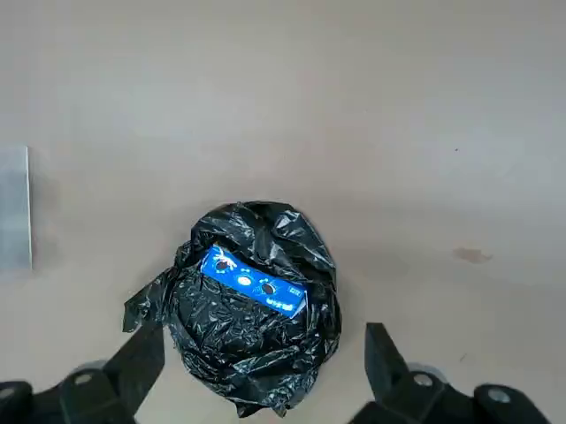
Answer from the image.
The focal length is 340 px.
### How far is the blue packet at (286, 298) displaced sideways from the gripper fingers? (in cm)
About 0.4 centimetres right, I think.

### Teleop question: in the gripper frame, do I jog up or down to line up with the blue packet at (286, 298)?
It's down in the gripper's frame.

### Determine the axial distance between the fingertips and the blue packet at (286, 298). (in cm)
Approximately 40.5 centimetres.

